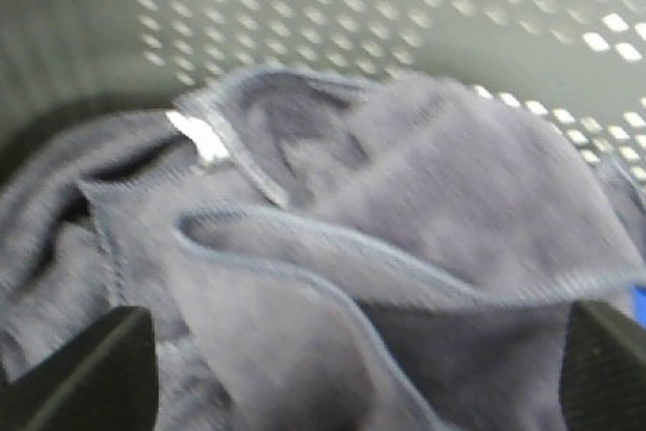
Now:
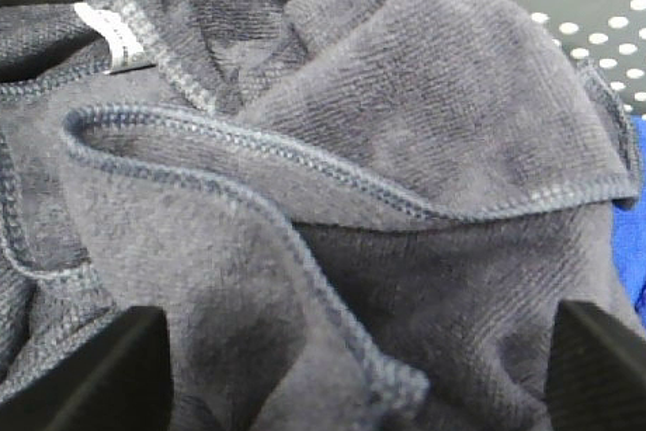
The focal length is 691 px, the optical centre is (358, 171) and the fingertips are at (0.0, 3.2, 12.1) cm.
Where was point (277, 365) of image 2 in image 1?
[350, 429]
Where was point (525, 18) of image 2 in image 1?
[549, 129]
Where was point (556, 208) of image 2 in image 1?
[581, 293]
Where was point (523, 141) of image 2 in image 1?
[549, 234]
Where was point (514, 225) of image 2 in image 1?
[546, 308]
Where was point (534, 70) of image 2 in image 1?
[556, 174]
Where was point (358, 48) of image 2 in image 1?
[407, 155]
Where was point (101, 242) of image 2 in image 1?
[204, 322]
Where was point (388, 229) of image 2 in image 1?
[439, 311]
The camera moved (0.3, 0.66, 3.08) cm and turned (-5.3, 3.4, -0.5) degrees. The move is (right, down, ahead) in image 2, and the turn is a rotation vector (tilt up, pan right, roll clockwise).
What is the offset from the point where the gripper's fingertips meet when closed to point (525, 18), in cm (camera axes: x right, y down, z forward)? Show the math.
Same point in image 1: (549, 129)
Lens distortion: small
Without the rotation = (549, 129) rotated by (5.3, -3.4, 0.5) degrees = (508, 67)
Shift in y = 67 - 18 = 49 px
Pixels from centre = 67 - 171 = -104 px
Depth = (focal length * move down - pixels from centre * move ahead) / shift = (691 * 0.66 - (-104) * 3.08) / 49 = (456.06 - (-320.32)) / 49 = 776.38 / 49 = 15.8 cm
Right of the camera = (x - centre x) * depth / focal length = (525 - 358) * 15.8 / 691 = 3.8 cm
Down from the camera = (y - centre y) * depth / focal length = (18 - 171) * 15.8 / 691 = -3.5 cm
Offset = (right, down, depth) - fingertips = (3.8, -3.5, 15.8) - (0.0, 3.2, 12.1) = (3.8, -6.7, 3.7) cm
Between the fingers? no
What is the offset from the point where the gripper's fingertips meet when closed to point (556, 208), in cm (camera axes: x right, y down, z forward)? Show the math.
Same point in image 1: (581, 293)
Lens distortion: small
Without the rotation = (581, 293) rotated by (5.3, -3.4, 0.5) degrees = (533, 228)
Shift in x = 533 - 556 = -23 px
Pixels from centre = 533 - 358 = 175 px
Depth = (focal length * move right - pixels from centre * move ahead) / shift = (691 * 0.3 - 175 * 3.08) / (-23) = (207.3 - 539) / (-23) = -331.7 / (-23) = 14.4 cm
Right of the camera = (x - centre x) * depth / focal length = (556 - 358) * 14.4 / 691 = 4.1 cm
Down from the camera = (y - centre y) * depth / focal length = (208 - 171) * 14.4 / 691 = 0.8 cm
Offset = (right, down, depth) - fingertips = (4.1, 0.8, 14.4) - (0.0, 3.2, 12.1) = (4.1, -2.4, 2.3) cm
Between the fingers? no
